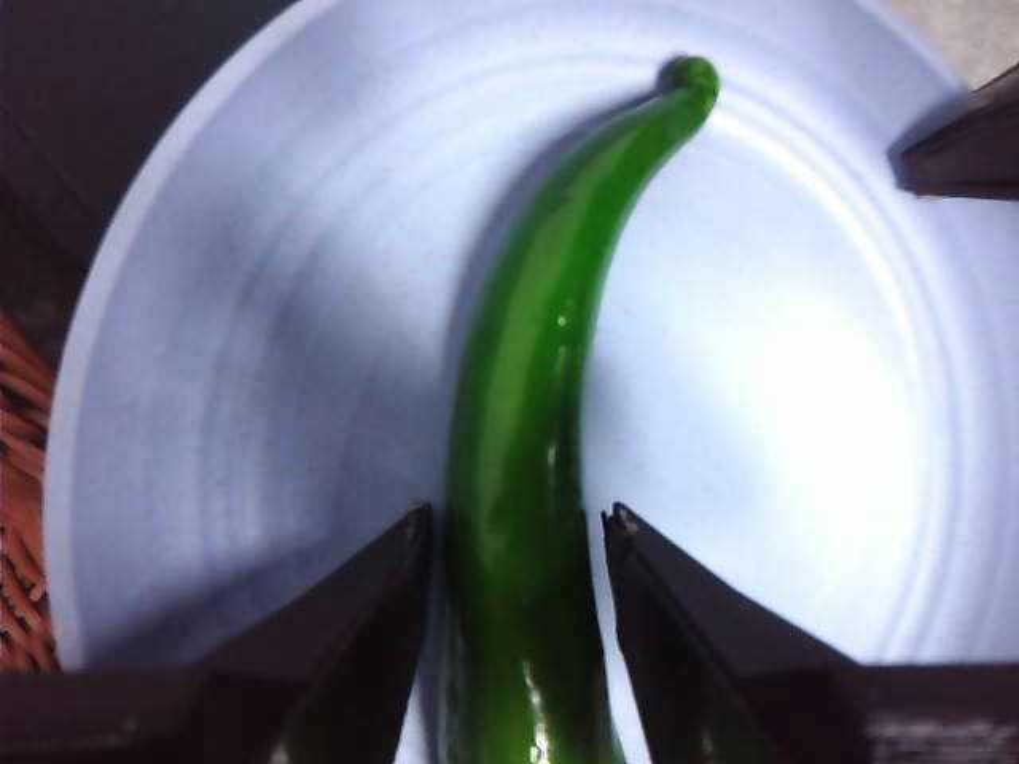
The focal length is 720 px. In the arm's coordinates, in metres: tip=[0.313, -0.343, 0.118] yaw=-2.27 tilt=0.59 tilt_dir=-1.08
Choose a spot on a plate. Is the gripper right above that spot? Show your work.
Plate: pixel (801, 405)
Spot straight below the gripper: (521, 529)
Gap right in the picture ≈ 0.076 m
Gap up in the picture ≈ 0.029 m
Picture right, in the arm's axes = (cos(yaw), sin(yaw)) = (cos(-2.27), sin(-2.27)) = (-0.644, -0.765)
Picture up, in the arm's axes = (-sin(yaw), cos(yaw)) = (0.765, -0.644)
Move = gap right · picture right + gap up · picture up = 0.076 · (-0.644, -0.765) + 0.029 · (0.765, -0.644) = (-0.027, -0.077) m
Target = tip + move = (0.313, -0.343) + (-0.027, -0.077) = (0.286, -0.420) m
Length of the move = √((-0.027)² + (-0.077)²) = 0.082 m
Lined up (within 0.02 m)? 0.082 ≥ 0.02, so no
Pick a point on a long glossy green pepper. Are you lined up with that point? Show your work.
Long glossy green pepper: pixel (529, 696)
Spot straight below the gripper: (521, 529)
Gap right in the picture ≈ -0.002 m
Gap up in the picture ≈ -0.025 m
Picture right, in the arm's axes = (cos(yaw), sin(yaw)) = (cos(-2.27), sin(-2.27)) = (-0.644, -0.765)
Picture up, in the arm's axes = (-sin(yaw), cos(yaw)) = (0.765, -0.644)
Move = gap right · picture right + gap up · picture up = -0.002 · (-0.644, -0.765) + (-0.025) · (0.765, -0.644) = (-0.018, 0.018) m
Target = tip + move = (0.313, -0.343) + (-0.018, 0.018) = (0.295, -0.325) m
Length of the move = √((-0.018)² + 0.018²) = 0.025 m
Lined up (within 0.02 m)? 0.025 ≥ 0.02, so no
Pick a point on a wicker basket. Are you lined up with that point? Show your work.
Wicker basket: pixel (26, 381)
Spot straight below the gripper: (521, 529)
Gap right in the picture ≈ -0.097 m
Gap up in the picture ≈ 0.032 m
Picture right, in the arm's axes = (cos(yaw), sin(yaw)) = (cos(-2.27), sin(-2.27)) = (-0.644, -0.765)
Picture up, in the arm's axes = (-sin(yaw), cos(yaw)) = (0.765, -0.644)
Move = gap right · picture right + gap up · picture up = -0.097 · (-0.644, -0.765) + 0.032 · (0.765, -0.644) = (0.087, 0.054) m
Target = tip + move = (0.313, -0.343) + (0.087, 0.054) = (0.400, -0.289) m
Length of the move = √(0.087² + 0.054²) = 0.102 m
Lined up (within 0.02 m)? 0.102 ≥ 0.02, so no
